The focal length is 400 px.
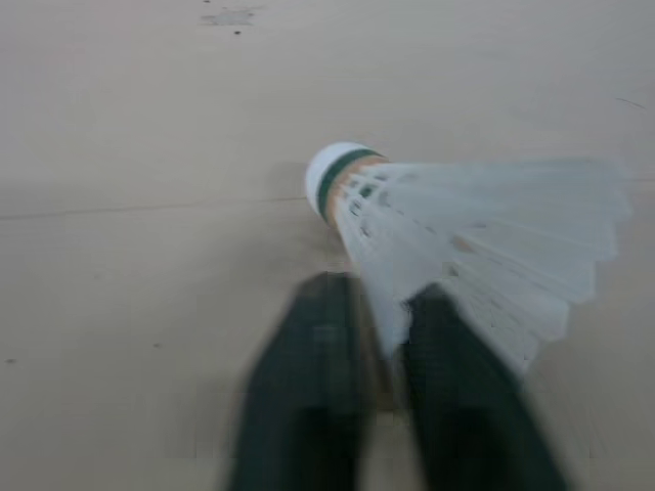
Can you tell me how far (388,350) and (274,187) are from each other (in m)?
0.071

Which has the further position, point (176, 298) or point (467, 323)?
point (176, 298)

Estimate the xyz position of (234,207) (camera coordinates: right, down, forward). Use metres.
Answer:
(-0.029, -0.012, 0.122)

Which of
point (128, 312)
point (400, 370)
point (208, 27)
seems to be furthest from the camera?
point (208, 27)

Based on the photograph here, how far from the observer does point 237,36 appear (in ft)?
0.644

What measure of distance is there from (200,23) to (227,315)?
0.175m

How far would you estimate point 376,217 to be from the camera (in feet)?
0.319

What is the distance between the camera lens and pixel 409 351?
7.0cm

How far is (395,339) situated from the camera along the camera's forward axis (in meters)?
0.075

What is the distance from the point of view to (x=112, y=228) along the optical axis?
0.377 ft

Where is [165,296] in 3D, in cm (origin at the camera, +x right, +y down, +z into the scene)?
(-4.1, 1.2, 10.1)

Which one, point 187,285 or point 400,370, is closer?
point 400,370

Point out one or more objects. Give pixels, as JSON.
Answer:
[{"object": "shuttlecock", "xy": [460, 236]}]

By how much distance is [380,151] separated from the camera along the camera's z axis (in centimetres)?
14.0

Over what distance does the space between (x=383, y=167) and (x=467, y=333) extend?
1.98 inches

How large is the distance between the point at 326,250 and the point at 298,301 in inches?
1.63

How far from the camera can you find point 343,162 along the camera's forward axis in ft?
0.365

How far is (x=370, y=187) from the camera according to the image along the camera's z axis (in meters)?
0.101
